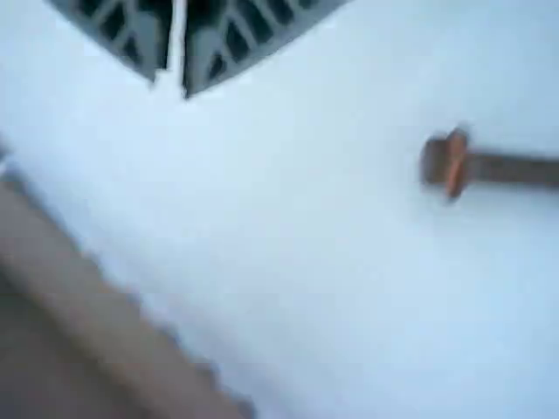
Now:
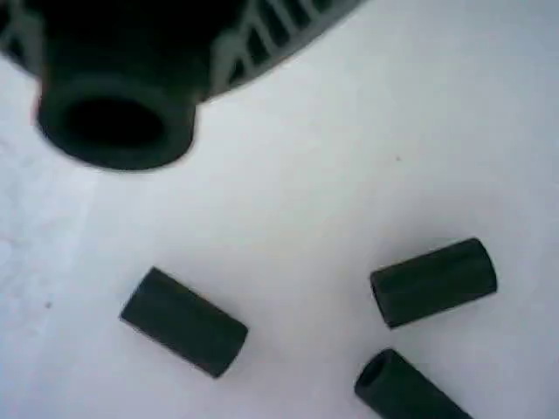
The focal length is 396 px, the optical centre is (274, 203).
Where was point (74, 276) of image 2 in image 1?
out of view
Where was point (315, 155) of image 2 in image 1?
out of view
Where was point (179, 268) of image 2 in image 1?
out of view
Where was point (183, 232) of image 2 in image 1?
out of view
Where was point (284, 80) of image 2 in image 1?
[335, 343]
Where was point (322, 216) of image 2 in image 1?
out of view
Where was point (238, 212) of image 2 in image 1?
out of view
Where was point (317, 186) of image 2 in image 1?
out of view
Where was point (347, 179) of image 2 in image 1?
out of view
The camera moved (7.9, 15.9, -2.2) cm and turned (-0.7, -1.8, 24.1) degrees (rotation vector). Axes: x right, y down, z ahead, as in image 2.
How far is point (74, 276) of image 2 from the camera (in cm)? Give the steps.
Match in image 1: out of view, so can't triangulate
Depth: about 26.9 cm
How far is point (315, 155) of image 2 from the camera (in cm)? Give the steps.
Match in image 1: out of view, so can't triangulate
Depth: about 28.9 cm
